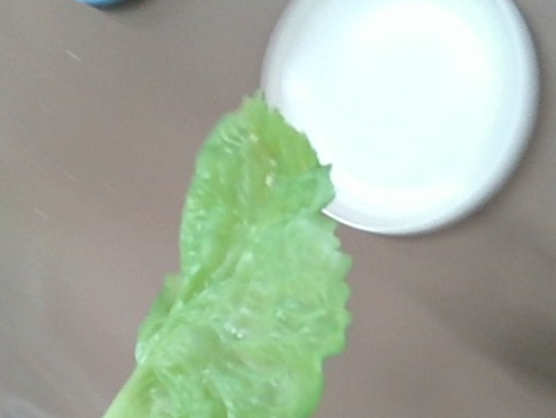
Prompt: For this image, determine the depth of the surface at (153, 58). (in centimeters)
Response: 59.8

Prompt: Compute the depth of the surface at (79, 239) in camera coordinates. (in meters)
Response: 0.700

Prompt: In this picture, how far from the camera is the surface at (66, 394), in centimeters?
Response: 77.0

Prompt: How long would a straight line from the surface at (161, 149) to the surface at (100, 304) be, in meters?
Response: 0.210

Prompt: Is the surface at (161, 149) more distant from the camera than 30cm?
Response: yep

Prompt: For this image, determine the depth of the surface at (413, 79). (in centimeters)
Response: 47.4

